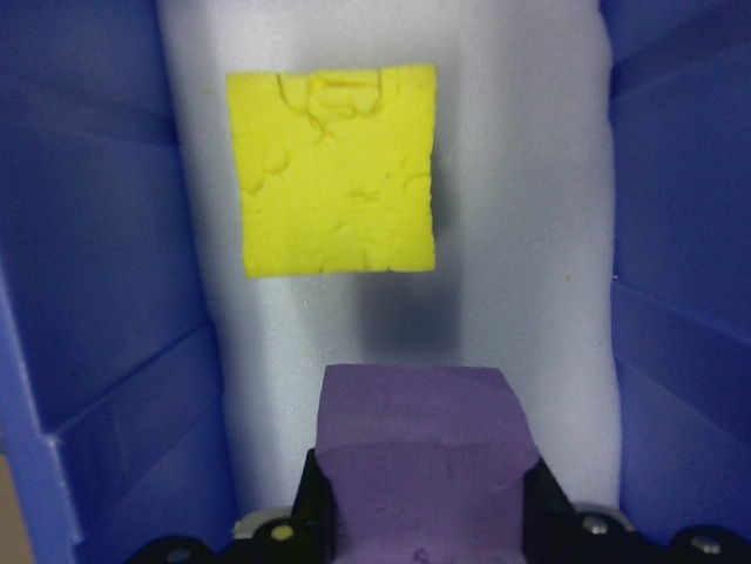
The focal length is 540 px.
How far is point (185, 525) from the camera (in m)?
0.20
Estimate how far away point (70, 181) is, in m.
0.15
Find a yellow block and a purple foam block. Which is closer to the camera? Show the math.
Yellow block: pixel (332, 143), depth ≈ 15.7 cm
Purple foam block: pixel (426, 451), depth ≈ 13.1 cm
Depths: 13.1 < 15.7
Answer: purple foam block
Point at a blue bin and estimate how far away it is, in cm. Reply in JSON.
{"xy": [102, 294], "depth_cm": 15.8}
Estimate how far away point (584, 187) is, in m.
0.21
